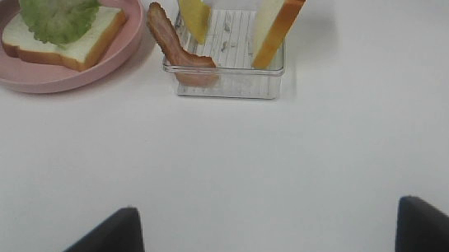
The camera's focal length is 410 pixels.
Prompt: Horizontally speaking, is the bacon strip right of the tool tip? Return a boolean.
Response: False

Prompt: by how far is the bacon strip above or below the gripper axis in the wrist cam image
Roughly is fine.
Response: 9 mm up

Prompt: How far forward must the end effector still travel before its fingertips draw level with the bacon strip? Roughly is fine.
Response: 346 mm

